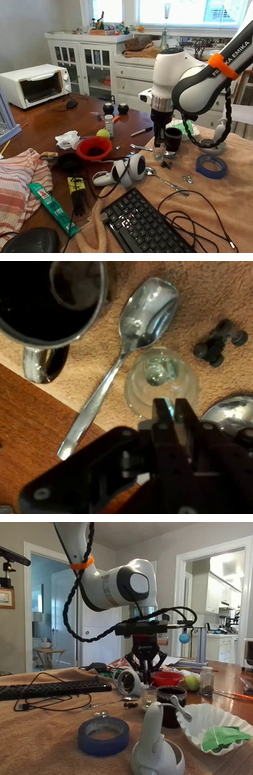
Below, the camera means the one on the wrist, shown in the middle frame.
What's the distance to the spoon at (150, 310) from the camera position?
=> 0.199 m
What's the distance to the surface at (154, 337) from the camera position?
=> 0.213 m
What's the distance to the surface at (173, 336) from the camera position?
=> 0.220 m
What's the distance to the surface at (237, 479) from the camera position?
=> 0.085 m
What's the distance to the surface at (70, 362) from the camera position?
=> 0.236 m
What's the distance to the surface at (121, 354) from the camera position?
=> 0.228 m
